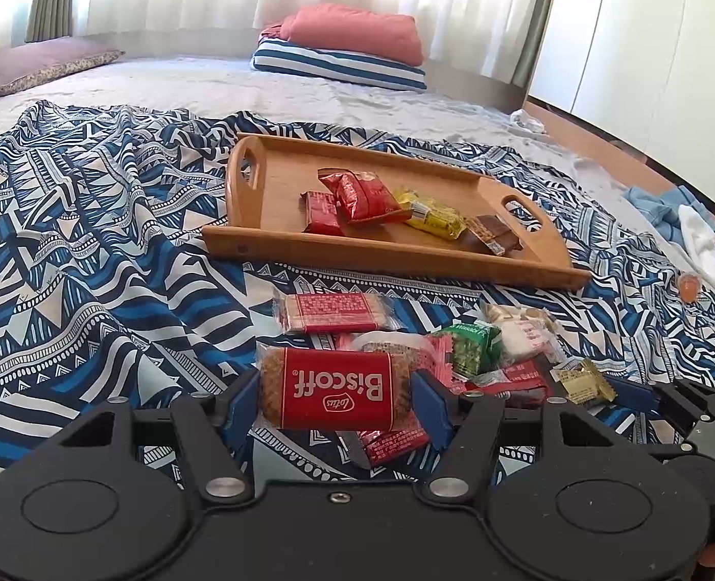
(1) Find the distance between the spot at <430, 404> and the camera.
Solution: About 112 millimeters from the camera.
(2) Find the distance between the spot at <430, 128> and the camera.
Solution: About 789 millimeters from the camera.
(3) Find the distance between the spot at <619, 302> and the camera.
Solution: About 346 millimeters from the camera.
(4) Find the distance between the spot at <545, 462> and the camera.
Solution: About 64 millimeters from the camera.
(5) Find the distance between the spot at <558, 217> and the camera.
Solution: About 496 millimeters from the camera.
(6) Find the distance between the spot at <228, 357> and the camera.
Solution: About 187 millimeters from the camera.
